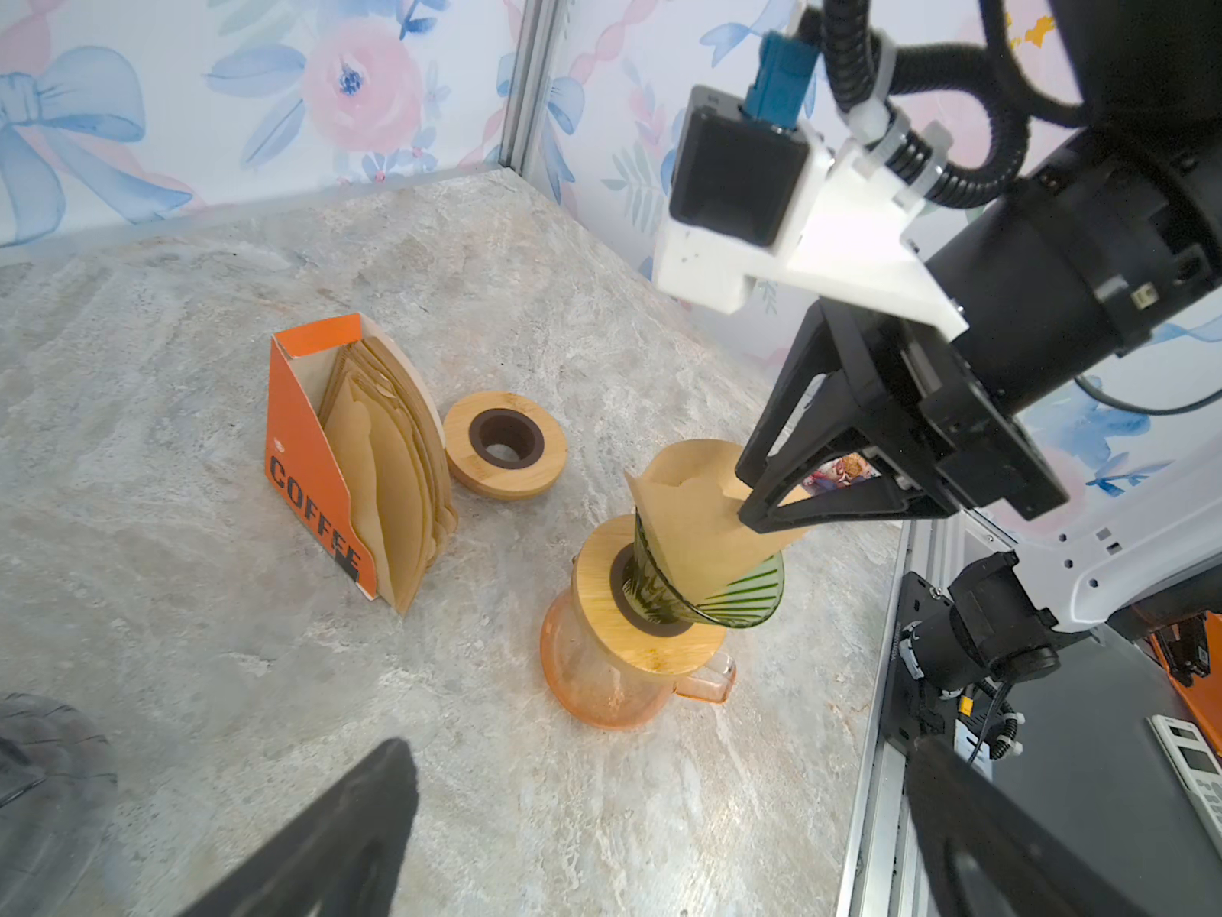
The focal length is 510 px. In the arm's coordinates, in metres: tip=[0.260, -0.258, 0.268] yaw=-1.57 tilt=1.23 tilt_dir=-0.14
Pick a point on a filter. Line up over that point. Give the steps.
Filter: pixel (692, 516)
Going straight down, the gripper lands at: (471, 899)
Gap right in the image ≈ 0.046 m
Gap up in the image ≈ 0.120 m
Image right, in the arm's axes = (cos(yaw), sin(yaw)) = (cos(-1.57), sin(-1.57)) = (0.001, -1.000)
Image up, in the arm's axes = (-sin(yaw), cos(yaw)) = (1.000, 0.001)
Move = gap right × image right + gap up × image up = 0.046 × (0.001, -1.000) + 0.120 × (1.000, 0.001) = (0.120, -0.046) m
Goal = tip + move = (0.260, -0.258) + (0.120, -0.046) = (0.380, -0.304) m
Distance to move = √(0.120² + (-0.046)²) = 0.129 m
Lined up before the move (within 0.02 m)? 0.129 ≥ 0.02, so no
